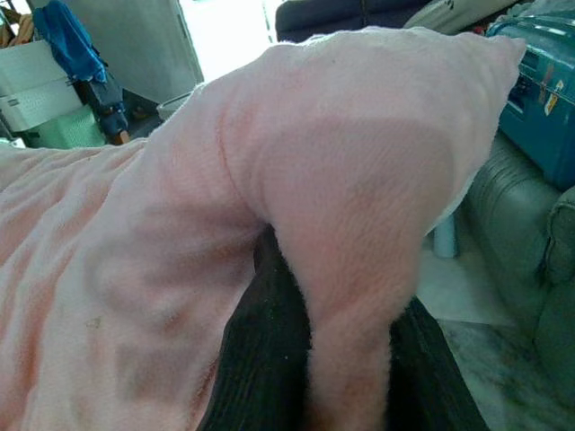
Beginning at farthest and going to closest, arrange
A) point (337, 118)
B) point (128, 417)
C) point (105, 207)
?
point (105, 207), point (128, 417), point (337, 118)

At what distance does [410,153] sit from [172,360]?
0.08 metres

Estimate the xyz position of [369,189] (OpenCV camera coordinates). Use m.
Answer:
(0.014, -0.004, 0.061)

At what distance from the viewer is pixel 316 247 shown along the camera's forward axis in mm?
63

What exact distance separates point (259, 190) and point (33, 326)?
0.286 ft

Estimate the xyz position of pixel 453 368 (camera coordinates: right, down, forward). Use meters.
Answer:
(0.027, 0.025, 0.059)

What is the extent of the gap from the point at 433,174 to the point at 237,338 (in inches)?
1.70

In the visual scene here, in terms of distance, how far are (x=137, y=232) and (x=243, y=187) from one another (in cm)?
3.8

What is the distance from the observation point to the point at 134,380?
0.304ft

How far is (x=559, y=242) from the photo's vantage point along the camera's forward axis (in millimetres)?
694

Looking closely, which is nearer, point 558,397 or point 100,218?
point 100,218

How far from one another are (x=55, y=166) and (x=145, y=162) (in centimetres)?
13.9

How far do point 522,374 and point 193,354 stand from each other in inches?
43.32

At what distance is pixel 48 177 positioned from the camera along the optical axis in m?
0.18

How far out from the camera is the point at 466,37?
0.450ft

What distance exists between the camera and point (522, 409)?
868 millimetres

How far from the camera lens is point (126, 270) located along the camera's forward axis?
4.04 inches

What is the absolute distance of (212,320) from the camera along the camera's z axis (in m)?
0.10

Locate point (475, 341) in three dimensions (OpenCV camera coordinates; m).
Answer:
(0.528, 0.356, 1.017)

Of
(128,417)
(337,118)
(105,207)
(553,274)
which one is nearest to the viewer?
(337,118)

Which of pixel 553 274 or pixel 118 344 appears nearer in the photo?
pixel 118 344

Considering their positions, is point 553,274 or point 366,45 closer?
point 366,45

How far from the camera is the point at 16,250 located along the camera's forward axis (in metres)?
0.14
